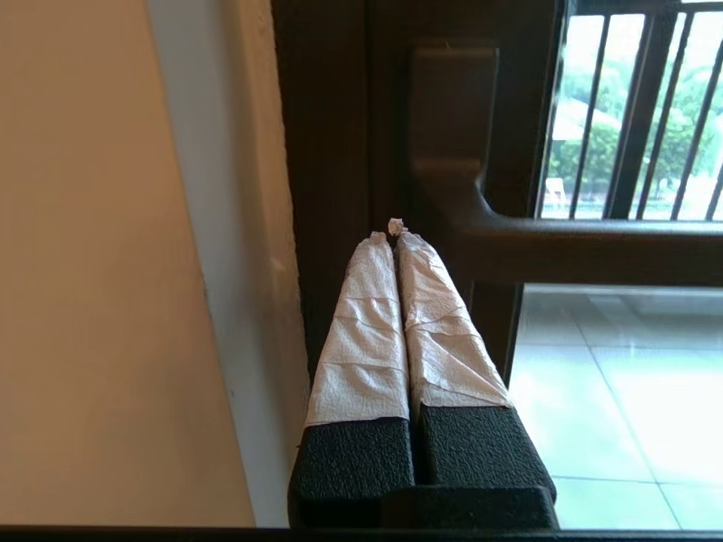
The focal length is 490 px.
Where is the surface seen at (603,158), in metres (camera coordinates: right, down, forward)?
(0.898, -0.418, 1.830)

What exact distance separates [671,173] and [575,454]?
1.13 m

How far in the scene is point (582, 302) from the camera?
6.519 feet

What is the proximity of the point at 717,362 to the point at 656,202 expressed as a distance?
0.62 meters

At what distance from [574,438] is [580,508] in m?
0.23

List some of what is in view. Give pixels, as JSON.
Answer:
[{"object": "handle", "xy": [620, 251]}]

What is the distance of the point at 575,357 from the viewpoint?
172.5cm

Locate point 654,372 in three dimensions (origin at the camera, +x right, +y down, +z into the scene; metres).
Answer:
(0.982, 0.341, 1.645)

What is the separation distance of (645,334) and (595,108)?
847 mm

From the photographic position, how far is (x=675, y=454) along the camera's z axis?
136.3 centimetres

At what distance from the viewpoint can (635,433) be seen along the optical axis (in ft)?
4.70

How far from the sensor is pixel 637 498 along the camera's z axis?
1249 mm

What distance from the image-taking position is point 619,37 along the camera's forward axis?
1.62 m

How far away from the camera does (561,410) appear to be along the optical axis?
59.58 inches

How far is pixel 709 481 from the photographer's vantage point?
1.29 metres
